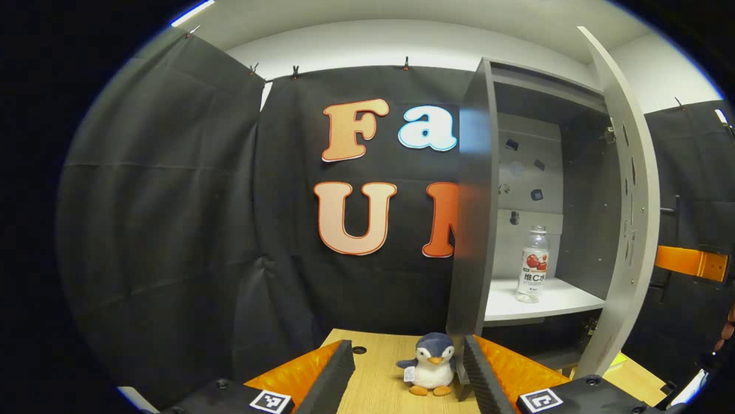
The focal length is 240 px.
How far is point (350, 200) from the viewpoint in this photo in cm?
93.1

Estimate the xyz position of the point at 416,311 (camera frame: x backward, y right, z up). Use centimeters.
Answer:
(-84.9, 18.5, -47.5)

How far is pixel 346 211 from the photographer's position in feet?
3.048

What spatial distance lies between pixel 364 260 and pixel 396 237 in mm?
163

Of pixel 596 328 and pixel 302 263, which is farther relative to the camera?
pixel 302 263

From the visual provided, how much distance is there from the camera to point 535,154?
0.634m

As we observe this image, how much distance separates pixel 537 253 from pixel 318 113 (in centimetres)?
103.5

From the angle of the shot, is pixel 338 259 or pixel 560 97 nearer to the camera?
pixel 560 97

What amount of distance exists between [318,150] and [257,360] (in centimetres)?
106.4

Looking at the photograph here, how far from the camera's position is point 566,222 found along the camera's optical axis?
1.862 ft

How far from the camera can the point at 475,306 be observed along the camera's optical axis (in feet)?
1.329

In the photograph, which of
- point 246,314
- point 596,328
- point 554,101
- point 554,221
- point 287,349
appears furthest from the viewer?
point 287,349

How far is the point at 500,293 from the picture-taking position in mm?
496

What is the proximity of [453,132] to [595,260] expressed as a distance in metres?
0.752

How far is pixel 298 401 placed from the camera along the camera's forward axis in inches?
2.61

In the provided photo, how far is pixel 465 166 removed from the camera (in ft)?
2.057

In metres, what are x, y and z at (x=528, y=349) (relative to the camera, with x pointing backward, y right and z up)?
(-0.430, 0.437, -0.445)

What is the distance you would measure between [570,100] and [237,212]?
117.9 centimetres

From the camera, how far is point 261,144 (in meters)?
0.978

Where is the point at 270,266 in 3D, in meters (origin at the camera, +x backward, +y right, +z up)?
(-0.929, -0.423, -0.272)

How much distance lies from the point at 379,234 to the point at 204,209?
0.685 metres

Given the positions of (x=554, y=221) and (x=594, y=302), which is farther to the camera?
(x=554, y=221)

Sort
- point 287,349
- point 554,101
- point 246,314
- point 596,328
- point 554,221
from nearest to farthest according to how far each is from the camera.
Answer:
point 596,328 < point 554,101 < point 554,221 < point 246,314 < point 287,349
